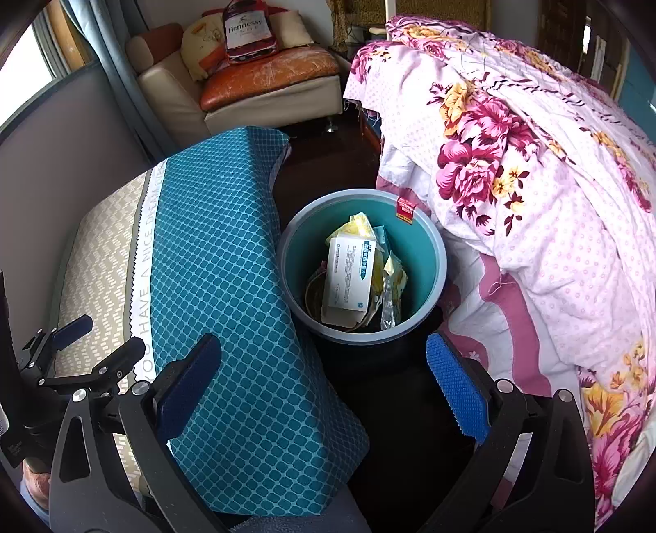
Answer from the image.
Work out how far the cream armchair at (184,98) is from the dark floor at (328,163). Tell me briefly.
roughly 734 mm
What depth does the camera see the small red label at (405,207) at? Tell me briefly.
Maybe 363 mm.
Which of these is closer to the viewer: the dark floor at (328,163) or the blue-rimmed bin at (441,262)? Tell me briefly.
That would be the blue-rimmed bin.
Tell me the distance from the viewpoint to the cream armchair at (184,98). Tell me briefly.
The cream armchair at (184,98) sits about 783 mm away.
